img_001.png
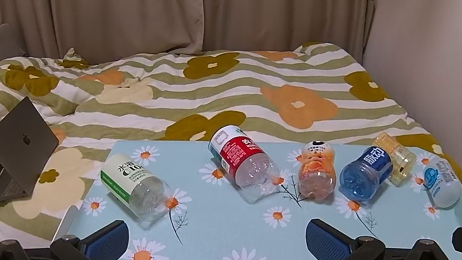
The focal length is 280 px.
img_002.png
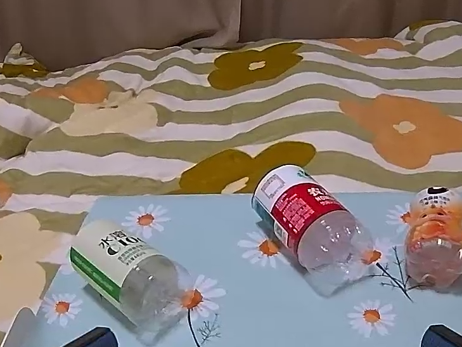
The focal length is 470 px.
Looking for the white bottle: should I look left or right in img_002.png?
Right.
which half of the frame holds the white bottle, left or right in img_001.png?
Left.
